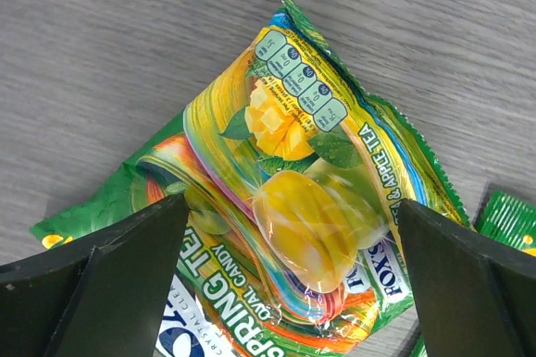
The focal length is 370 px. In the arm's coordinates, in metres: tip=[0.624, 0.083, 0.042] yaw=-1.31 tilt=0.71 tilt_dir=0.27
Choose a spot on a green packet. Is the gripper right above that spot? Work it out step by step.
Green packet: at (513, 222)
Where the gripper would land: (291, 202)
Gap right in the image ≈ 0.095 m
Gap up in the image ≈ -0.009 m
Image right, in the arm's axes = (cos(yaw), sin(yaw)) = (cos(-1.31), sin(-1.31)) = (0.258, -0.966)
Image up, in the arm's axes = (-sin(yaw), cos(yaw)) = (0.966, 0.258)
Move = gap right × image right + gap up × image up = 0.095 × (0.258, -0.966) + (-0.009) × (0.966, 0.258) = (0.016, -0.094) m
New position = tip + move = (0.624, 0.083) + (0.016, -0.094) = (0.640, -0.011) m
Length of the move = √(0.016² + (-0.094)²) = 0.095 m
Lined up (within 0.02 m)? 0.095 ≥ 0.02, so no
